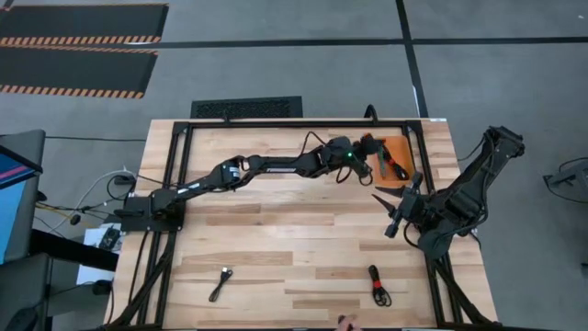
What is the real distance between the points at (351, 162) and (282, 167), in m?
0.222
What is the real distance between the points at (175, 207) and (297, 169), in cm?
40.5
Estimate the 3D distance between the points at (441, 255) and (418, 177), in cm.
18.7
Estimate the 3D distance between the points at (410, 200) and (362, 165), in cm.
25.1
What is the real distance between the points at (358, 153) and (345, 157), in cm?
4.6
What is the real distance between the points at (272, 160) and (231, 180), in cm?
12.9
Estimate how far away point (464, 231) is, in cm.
63.9
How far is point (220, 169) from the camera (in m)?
0.856
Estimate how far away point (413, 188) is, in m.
0.741
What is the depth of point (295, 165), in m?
0.876
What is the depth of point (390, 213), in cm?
73.8
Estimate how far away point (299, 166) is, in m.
0.879
